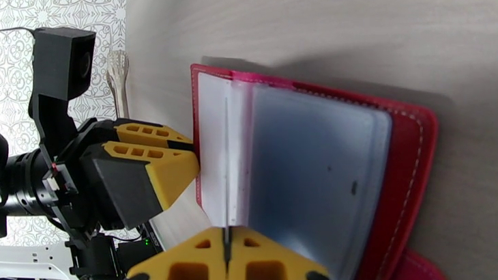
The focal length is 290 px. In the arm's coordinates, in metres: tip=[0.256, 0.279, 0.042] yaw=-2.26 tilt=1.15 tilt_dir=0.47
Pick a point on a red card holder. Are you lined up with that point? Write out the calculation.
Red card holder: at (414, 134)
Spot straight below the gripper: (290, 224)
Offset right in the image ≈ 0.043 m
Offset up in the image ≈ 0.043 m
Image right, in the arm's axes = (cos(yaw), sin(yaw)) = (cos(-2.26), sin(-2.26)) = (-0.636, -0.772)
Image up, in the arm's axes = (-sin(yaw), cos(yaw)) = (0.772, -0.636)
Move = offset right · image right + offset up · image up = 0.043 · (-0.636, -0.772) + 0.043 · (0.772, -0.636) = (0.006, -0.061) m
Target = tip + move = (0.256, 0.279) + (0.006, -0.061) = (0.262, 0.218) m
Distance to move = √(0.006² + (-0.061)²) = 0.061 m
Lined up (within 0.02 m)? 0.061 ≥ 0.02, so no
